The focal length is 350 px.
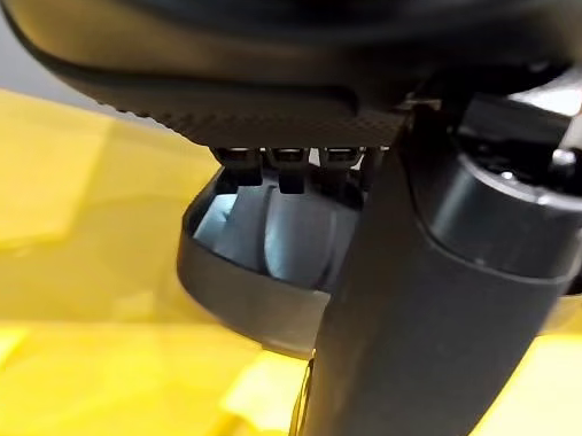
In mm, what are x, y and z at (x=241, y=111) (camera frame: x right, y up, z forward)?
(-9, 20, 67)

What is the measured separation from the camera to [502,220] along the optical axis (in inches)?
2.07

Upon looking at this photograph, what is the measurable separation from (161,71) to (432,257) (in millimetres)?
57

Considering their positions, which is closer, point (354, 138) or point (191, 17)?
point (191, 17)

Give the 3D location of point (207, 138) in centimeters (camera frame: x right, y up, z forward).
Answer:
(-2.2, 2.1, 9.2)

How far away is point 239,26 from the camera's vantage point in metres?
0.052

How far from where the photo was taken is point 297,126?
0.257 ft

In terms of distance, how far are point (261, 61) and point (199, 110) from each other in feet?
0.061

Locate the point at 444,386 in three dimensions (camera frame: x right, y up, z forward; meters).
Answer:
(0.031, -0.034, 0.067)

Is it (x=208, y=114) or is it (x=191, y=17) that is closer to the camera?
(x=191, y=17)

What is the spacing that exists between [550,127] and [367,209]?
0.112 feet

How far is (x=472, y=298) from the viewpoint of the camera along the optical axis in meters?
0.059

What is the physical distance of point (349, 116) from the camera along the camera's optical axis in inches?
2.58

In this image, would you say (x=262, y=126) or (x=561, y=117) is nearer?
(x=561, y=117)

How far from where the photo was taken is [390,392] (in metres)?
0.072

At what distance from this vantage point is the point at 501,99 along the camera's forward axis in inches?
2.07

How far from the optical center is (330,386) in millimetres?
84

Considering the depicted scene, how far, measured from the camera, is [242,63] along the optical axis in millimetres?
57

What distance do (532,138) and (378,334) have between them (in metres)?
0.045
